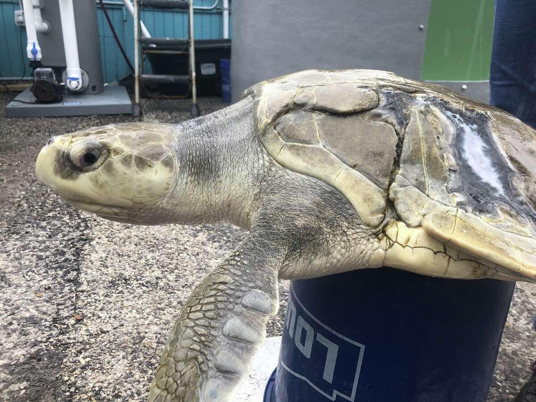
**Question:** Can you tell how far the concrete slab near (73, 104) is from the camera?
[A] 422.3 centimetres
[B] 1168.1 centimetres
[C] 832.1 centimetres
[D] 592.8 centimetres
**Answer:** [A]

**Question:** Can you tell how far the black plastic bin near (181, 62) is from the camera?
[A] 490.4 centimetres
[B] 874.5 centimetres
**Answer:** [A]

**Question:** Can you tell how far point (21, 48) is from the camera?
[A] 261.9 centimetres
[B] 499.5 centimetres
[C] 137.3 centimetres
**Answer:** [B]

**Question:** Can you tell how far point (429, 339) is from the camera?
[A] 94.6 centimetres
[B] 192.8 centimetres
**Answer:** [B]

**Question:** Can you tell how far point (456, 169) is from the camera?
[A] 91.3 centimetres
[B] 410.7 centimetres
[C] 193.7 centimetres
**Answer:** [C]

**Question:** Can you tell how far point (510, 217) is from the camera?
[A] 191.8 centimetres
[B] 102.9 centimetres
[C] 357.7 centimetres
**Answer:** [A]

